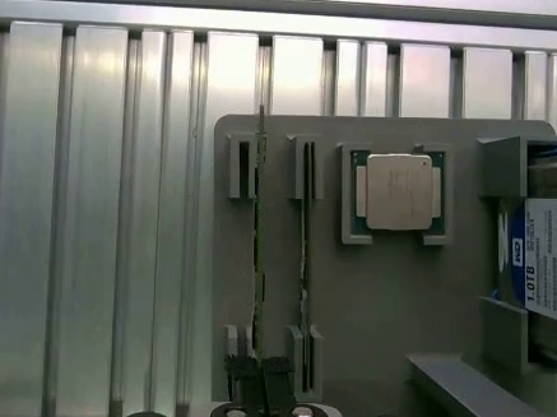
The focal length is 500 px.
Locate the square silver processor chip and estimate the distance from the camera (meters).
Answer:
(398, 193), 0.292 meters

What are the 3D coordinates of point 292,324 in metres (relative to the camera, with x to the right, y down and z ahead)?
(0.008, 0.067, 0.298)

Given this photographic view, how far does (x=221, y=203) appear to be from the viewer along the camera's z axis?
0.968ft

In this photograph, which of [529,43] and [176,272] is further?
[529,43]

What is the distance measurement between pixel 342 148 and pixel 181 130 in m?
0.095

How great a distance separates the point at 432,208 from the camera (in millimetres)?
296

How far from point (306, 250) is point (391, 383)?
0.095 m

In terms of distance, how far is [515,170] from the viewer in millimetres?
280

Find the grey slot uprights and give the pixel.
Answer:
(238,166)

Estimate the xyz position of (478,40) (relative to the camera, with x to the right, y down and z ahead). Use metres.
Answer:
(0.125, -0.106, 0.320)

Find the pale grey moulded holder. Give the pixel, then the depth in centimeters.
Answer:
[386,307], 30.7 centimeters

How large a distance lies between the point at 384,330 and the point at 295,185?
4.09 inches

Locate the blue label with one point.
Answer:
(518, 253)

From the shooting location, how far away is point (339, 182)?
0.300 metres

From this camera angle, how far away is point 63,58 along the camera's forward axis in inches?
11.43

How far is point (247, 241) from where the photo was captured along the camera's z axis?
29.6 centimetres

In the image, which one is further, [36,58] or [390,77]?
[390,77]

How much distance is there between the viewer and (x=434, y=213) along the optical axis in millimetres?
296

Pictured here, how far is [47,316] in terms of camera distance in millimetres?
289

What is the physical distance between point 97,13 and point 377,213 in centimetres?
20.4
